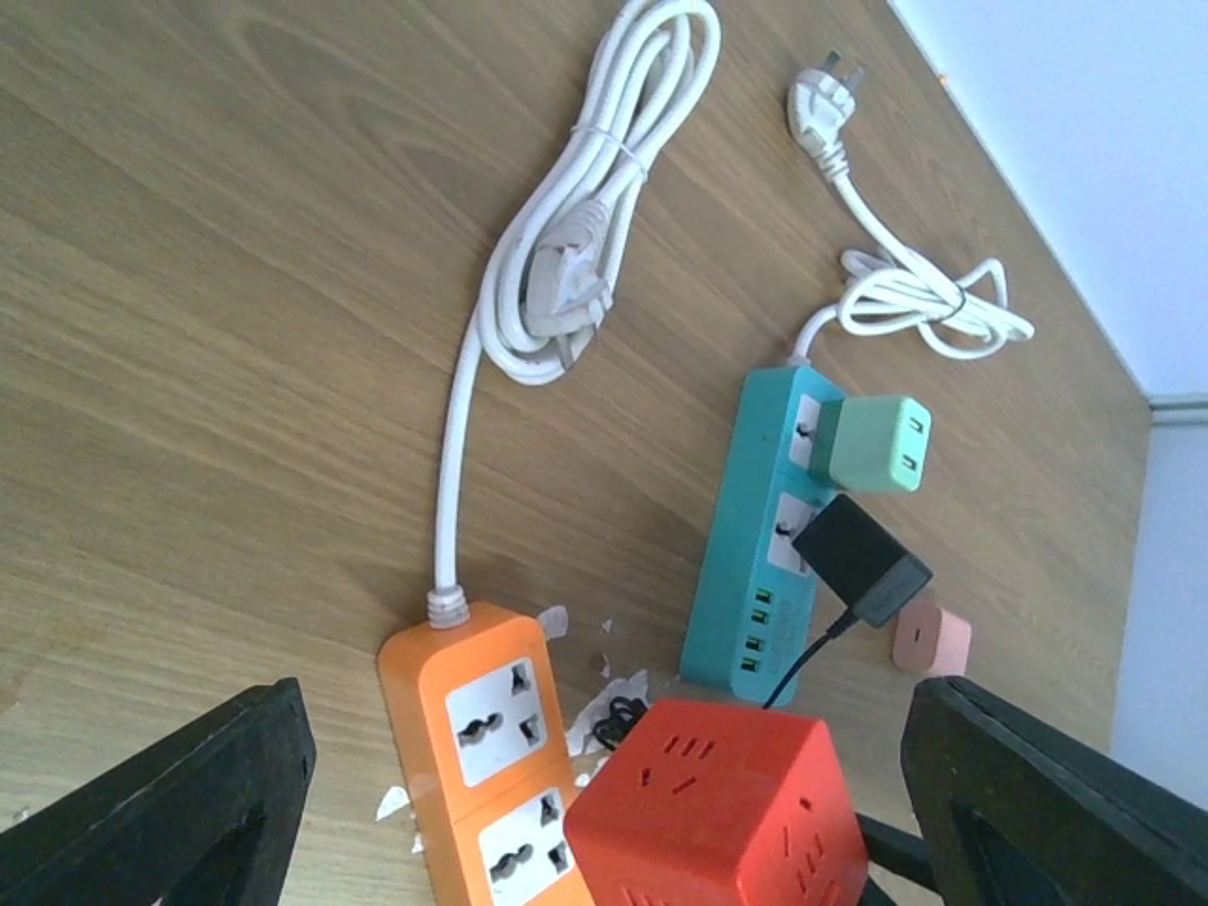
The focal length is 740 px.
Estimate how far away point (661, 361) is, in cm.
33.8
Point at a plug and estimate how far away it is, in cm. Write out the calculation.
Pixel: (820, 104)
Edges: (806, 148), (836, 53)
Size in the image = √((836 - 806)² + (148 - 53)²) = 100 px
True size ≈ 5.1 cm
Depth = focal length × true size / size in the image = 740 × 5.1 / 100 = 37.7 cm
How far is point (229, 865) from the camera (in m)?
0.084
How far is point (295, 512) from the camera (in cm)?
23.6
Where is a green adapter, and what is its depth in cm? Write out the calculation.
Pixel: (871, 442)
Edges: (814, 444), (927, 444)
Size in the image = 927 - 814 = 113 px
True size ≈ 5.0 cm
Depth = focal length × true size / size in the image = 740 × 5.0 / 113 = 32.7 cm
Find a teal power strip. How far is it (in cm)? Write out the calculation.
Pixel: (752, 604)
Edges: (733, 692), (807, 369)
Size in the image = √((807 - 733)² + (692 - 369)²) = 331 px
True size ≈ 15.4 cm
Depth = focal length × true size / size in the image = 740 × 15.4 / 331 = 34.4 cm
